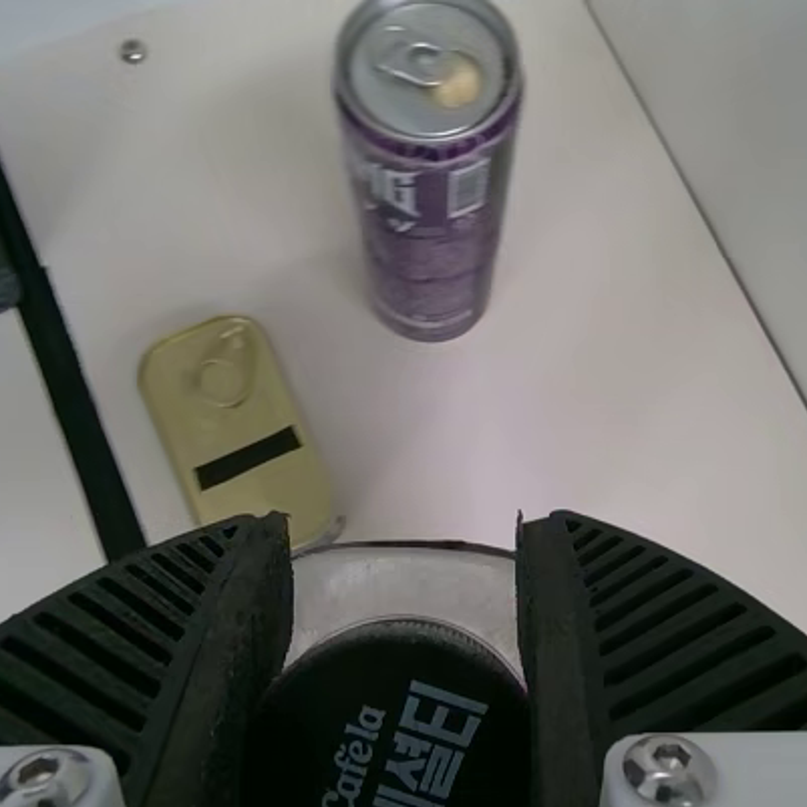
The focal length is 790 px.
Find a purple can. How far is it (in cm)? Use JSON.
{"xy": [429, 71], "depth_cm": 22.8}
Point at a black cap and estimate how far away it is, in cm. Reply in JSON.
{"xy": [385, 779], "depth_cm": 9.2}
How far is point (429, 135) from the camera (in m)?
0.23
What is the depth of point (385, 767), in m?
0.09
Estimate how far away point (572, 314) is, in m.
0.38
